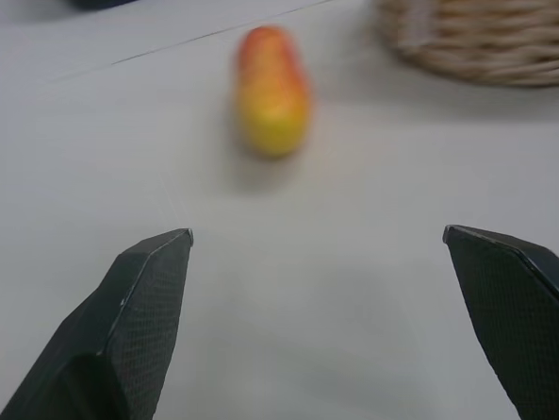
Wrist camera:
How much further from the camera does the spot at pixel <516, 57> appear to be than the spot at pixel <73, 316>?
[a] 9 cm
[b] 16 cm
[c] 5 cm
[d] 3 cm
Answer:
[b] 16 cm
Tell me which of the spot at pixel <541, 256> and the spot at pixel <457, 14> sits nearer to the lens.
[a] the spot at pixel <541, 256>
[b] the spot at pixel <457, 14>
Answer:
[a] the spot at pixel <541, 256>
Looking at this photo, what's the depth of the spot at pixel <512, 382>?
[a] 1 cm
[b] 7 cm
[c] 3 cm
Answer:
[b] 7 cm
